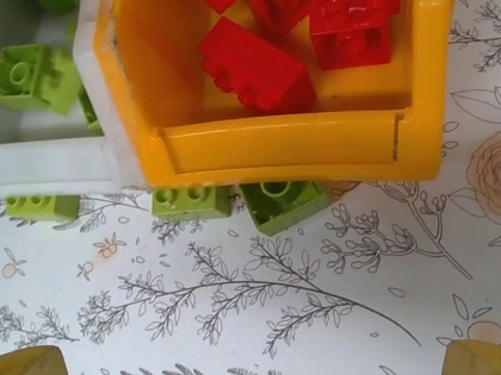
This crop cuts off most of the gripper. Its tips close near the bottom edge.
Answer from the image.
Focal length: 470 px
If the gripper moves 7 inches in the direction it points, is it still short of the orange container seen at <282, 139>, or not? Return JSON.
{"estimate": false}

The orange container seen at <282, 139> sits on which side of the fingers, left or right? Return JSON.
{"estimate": "right"}

